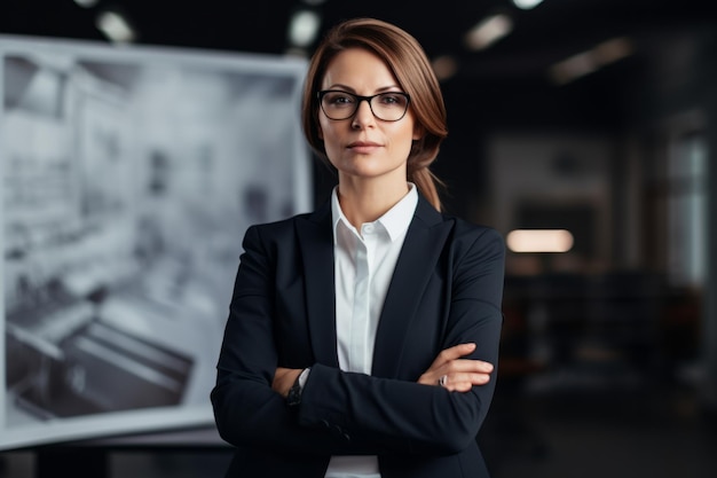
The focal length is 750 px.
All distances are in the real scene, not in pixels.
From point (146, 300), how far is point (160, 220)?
0.28 meters

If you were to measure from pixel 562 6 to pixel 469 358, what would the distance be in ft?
19.3

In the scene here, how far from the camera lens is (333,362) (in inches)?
52.1

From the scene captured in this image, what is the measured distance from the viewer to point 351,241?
1.41 meters

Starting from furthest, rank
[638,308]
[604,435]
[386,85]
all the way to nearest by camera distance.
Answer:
[638,308] → [604,435] → [386,85]

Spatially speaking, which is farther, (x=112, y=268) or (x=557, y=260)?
(x=557, y=260)

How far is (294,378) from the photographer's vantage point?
1345 millimetres

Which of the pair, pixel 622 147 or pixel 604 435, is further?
pixel 622 147

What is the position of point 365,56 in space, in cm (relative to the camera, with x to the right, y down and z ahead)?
(1, -32, 131)

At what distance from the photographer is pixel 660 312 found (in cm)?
883

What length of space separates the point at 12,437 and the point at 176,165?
1005mm

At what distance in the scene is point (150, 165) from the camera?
255cm

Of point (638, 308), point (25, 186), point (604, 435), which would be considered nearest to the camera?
point (25, 186)

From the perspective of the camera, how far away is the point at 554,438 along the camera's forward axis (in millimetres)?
5848

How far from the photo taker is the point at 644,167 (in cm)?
1235

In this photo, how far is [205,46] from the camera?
7.22 metres

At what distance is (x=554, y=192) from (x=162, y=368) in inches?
460

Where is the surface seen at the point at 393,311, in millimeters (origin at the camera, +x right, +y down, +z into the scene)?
(62, 127, 1319)

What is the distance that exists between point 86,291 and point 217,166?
1.99 feet

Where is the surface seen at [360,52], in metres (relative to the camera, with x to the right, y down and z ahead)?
(0.00, -0.33, 1.32)

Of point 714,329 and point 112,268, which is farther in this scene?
point 714,329

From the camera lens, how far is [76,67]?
2.41m

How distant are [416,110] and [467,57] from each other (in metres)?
8.56
